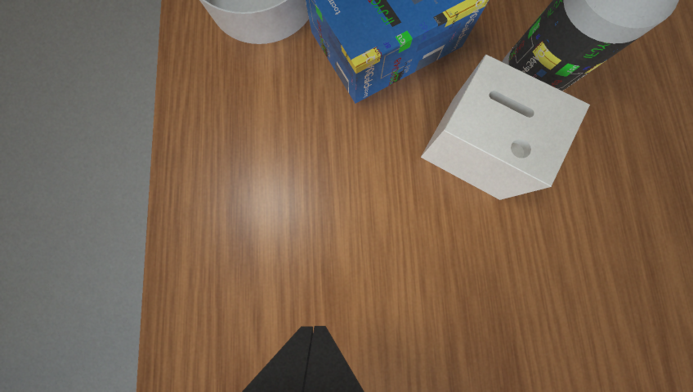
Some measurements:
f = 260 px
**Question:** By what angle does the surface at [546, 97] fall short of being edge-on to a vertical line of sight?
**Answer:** 90 degrees

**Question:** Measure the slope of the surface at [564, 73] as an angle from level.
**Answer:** 90 degrees

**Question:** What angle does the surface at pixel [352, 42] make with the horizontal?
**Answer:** 0 degrees

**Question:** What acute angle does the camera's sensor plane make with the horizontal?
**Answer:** 9 degrees

